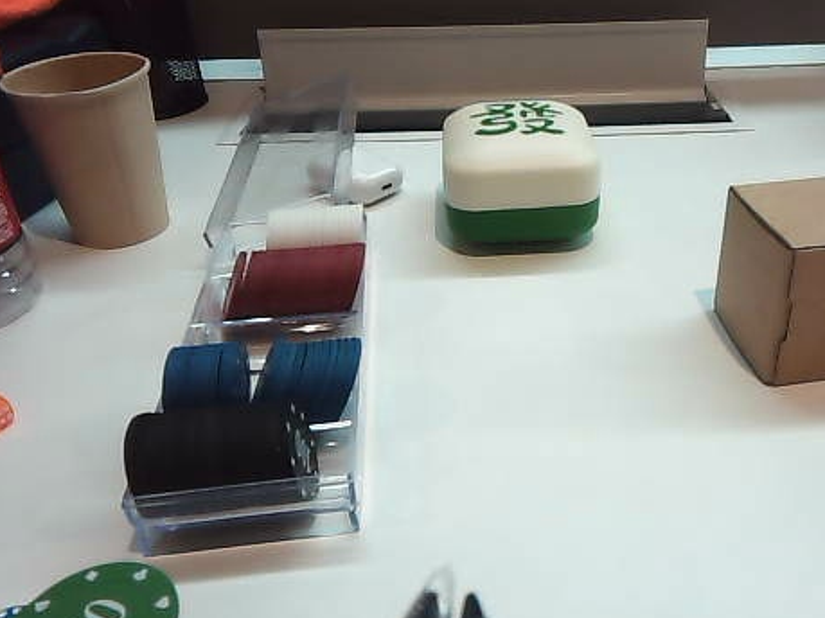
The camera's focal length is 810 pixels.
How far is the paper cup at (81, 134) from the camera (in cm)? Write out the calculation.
Actual size: about 10.9 cm
Opposite edges: (71, 54), (97, 246)
Size in the image = sqrt((97 - 71)^2 + (246 - 54)^2) = 194 px
Distance from the camera = focal length * actual size / size in the image = 810 * 10.9 / 194 = 45.5 cm
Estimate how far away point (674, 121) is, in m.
0.632
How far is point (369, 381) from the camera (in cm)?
36.3
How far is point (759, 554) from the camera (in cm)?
27.8
